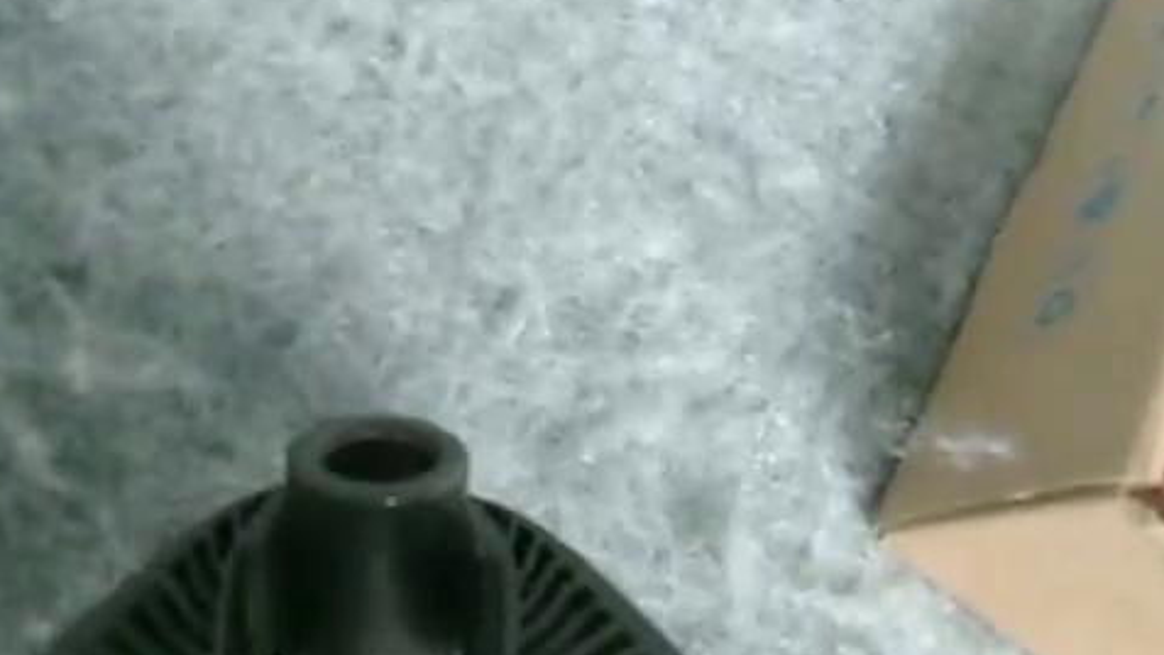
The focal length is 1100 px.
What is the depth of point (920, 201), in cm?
19.9
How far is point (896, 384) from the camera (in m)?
0.185
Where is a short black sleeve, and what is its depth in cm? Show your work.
Pixel: (372, 585)
Edge pixels: (255, 598), (502, 598)
Size in pixels = 502 - 255 = 247 px
Physical size: about 2.5 cm
Distance from the camera = focal length * physical size / size in pixels = 1100 * 2.5 / 247 = 11.1 cm
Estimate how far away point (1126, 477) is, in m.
0.132
